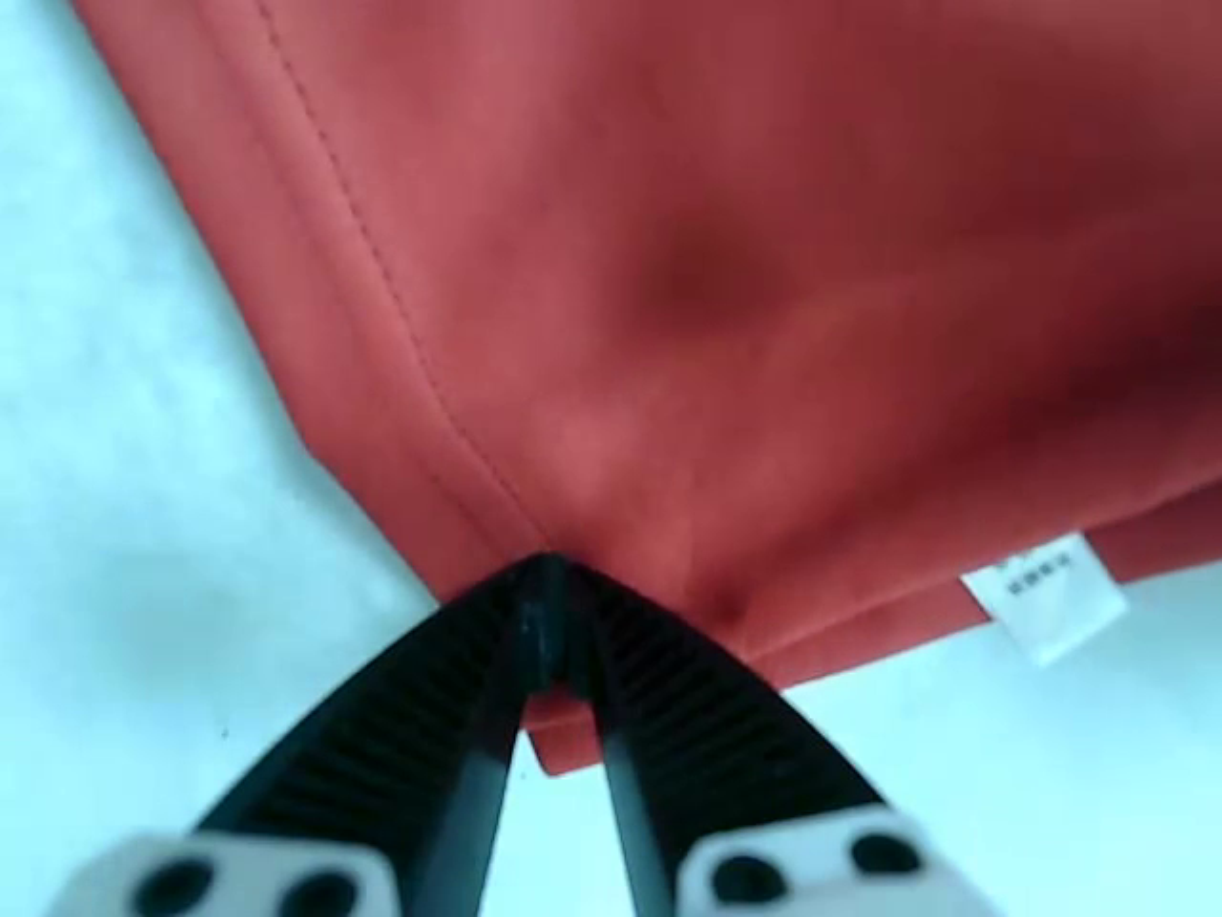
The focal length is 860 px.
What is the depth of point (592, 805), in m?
0.137
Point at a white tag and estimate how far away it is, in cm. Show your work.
Position in the image: (1049, 595)
Edges: (1002, 625), (1098, 558)
Size in the image = √((1098 - 1002)² + (625 - 558)²) = 117 px
Physical size ≈ 1.6 cm
Distance from the camera = focal length × physical size / size in the image = 860 × 1.6 / 117 = 11.8 cm
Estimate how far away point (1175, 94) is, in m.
0.107
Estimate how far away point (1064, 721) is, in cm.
12.9
